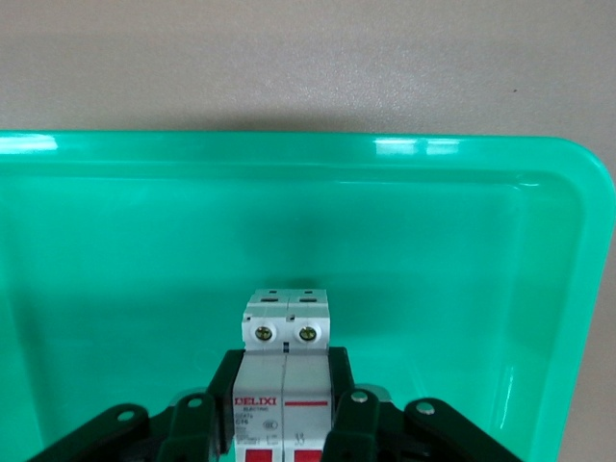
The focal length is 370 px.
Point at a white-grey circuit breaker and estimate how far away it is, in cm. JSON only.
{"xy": [283, 384], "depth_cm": 13.6}
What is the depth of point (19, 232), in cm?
20.3
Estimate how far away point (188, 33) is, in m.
0.175
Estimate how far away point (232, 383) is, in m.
0.132
